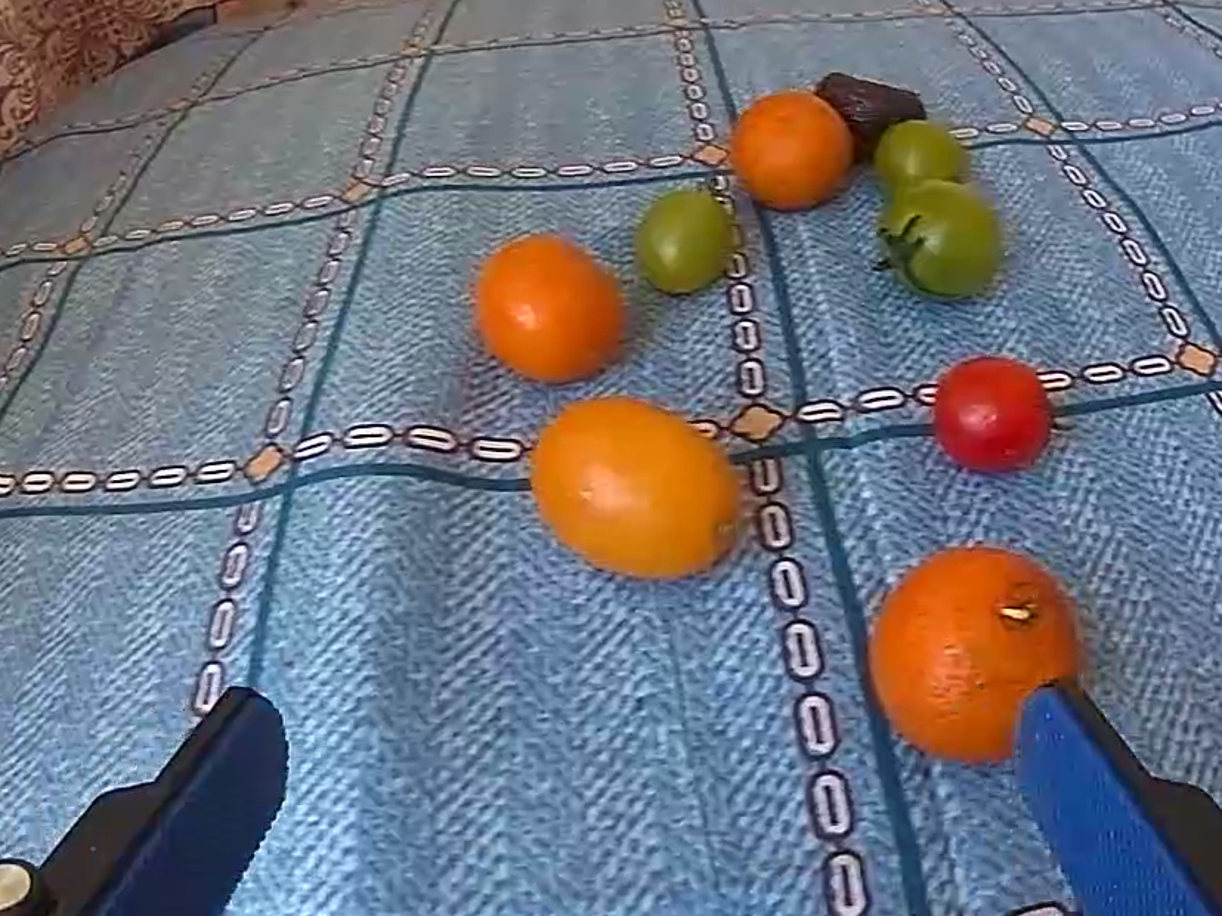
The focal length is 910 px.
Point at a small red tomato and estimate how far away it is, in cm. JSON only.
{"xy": [990, 421], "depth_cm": 19.0}
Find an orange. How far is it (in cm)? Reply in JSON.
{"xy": [973, 628], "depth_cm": 14.0}
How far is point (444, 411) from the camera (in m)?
0.225
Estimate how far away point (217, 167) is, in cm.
33.9
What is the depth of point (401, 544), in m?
0.196
